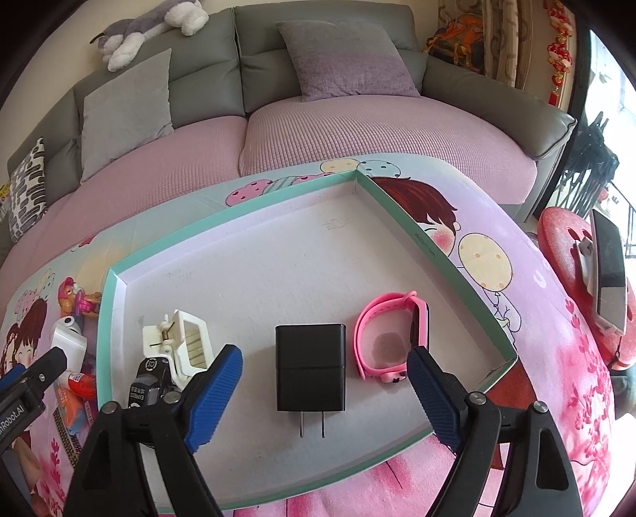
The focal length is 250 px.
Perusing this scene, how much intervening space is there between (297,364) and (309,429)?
0.047 meters

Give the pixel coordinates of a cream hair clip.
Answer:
[186, 346]

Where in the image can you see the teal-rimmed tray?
(238, 207)

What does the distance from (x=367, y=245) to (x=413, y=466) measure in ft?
0.585

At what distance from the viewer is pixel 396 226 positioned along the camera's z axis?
212mm

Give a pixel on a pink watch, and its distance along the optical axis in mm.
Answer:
(393, 338), 162 mm

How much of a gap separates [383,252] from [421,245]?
0.035m

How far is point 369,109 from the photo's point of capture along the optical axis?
1.558 ft

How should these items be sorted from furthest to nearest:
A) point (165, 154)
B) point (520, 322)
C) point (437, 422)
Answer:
1. point (165, 154)
2. point (520, 322)
3. point (437, 422)

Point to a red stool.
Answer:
(568, 254)

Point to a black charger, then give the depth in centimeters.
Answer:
(310, 365), 12.8 centimeters

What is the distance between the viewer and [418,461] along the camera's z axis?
113 millimetres

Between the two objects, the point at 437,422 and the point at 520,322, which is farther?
the point at 520,322

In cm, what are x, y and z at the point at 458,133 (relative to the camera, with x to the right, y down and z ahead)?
(31.1, -33.8, 42.2)

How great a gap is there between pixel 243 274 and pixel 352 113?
0.464 meters

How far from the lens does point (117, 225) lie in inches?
11.11

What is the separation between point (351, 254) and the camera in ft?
0.683

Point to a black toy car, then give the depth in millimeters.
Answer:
(148, 385), 124 millimeters

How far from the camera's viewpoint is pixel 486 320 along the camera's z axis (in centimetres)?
14.1

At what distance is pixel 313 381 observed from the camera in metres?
0.124

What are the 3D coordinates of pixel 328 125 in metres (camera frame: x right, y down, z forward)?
(0.012, -0.301, 0.406)

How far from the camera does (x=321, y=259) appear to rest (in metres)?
0.207

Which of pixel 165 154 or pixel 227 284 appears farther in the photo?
pixel 165 154
